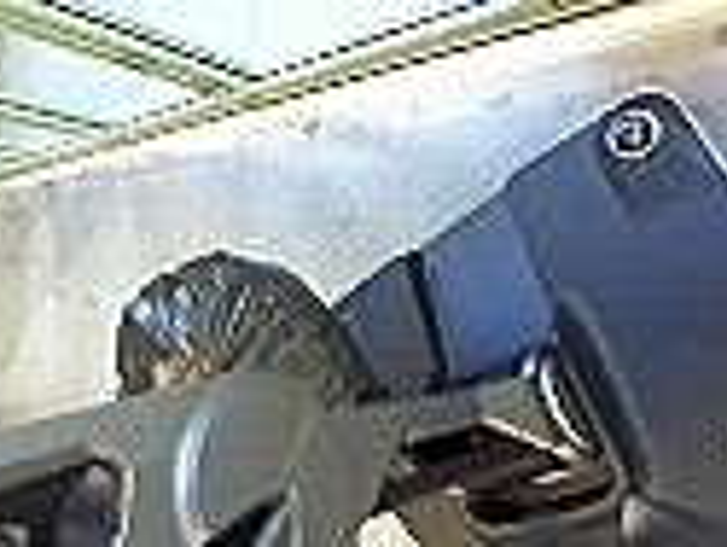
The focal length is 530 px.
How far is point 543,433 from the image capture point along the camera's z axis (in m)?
0.50

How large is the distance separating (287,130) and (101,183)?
131.2 cm

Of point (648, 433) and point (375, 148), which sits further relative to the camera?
point (375, 148)

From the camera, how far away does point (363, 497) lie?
0.34 metres

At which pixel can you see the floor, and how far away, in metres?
[66,276], 2.618 metres

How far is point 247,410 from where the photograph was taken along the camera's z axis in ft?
0.94

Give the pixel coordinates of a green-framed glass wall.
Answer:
(200, 72)

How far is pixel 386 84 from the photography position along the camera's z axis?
3.864ft

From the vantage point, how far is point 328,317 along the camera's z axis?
58.0cm

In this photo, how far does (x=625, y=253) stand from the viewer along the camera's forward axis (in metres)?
0.56

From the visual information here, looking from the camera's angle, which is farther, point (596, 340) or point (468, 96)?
point (468, 96)

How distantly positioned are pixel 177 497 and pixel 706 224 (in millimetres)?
521

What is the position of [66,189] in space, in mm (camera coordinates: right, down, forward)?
(-1451, -415, 2669)

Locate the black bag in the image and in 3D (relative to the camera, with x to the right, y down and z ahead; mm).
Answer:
(235, 311), at (-132, 40, 557)

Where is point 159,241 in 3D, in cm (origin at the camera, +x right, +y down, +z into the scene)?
(-73.0, -11.6, 194.0)

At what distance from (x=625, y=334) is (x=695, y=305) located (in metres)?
0.07

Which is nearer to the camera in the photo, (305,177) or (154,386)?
(154,386)

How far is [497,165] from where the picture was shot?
0.96 metres

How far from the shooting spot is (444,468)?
1.390 ft

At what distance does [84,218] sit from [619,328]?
2501mm
